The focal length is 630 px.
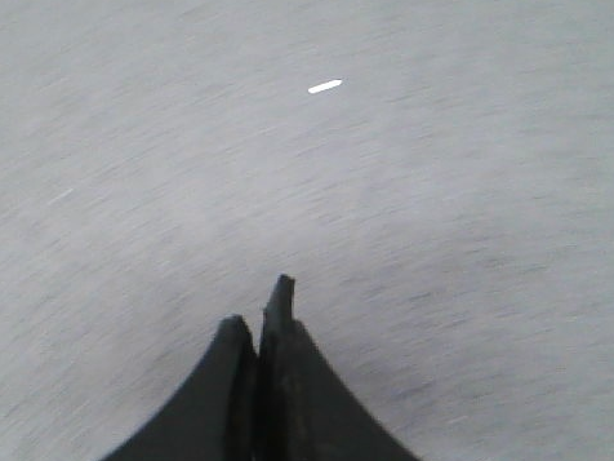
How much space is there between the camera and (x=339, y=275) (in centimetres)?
37.6

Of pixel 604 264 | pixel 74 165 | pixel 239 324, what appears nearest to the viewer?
pixel 239 324

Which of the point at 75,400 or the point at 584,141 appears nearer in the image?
the point at 75,400

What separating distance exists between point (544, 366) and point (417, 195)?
119mm

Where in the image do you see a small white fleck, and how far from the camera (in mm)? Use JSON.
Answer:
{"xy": [324, 87], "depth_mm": 417}

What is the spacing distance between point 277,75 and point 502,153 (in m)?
0.151

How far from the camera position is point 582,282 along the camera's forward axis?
36.9cm

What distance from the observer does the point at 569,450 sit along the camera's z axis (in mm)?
335

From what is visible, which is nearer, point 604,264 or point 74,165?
point 604,264

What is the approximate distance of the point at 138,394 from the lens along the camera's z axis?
1.154ft

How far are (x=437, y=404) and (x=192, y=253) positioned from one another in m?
0.164

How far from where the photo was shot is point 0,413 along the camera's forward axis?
348 mm

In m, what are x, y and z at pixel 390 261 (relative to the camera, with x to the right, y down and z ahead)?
(0.049, 0.018, 0.379)

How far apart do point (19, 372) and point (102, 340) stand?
4.9cm

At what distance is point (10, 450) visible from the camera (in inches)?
13.49

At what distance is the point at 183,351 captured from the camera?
359 mm

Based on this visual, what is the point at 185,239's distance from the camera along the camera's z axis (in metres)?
0.384

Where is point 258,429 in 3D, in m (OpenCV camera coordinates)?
(-0.008, 0.034, 0.110)
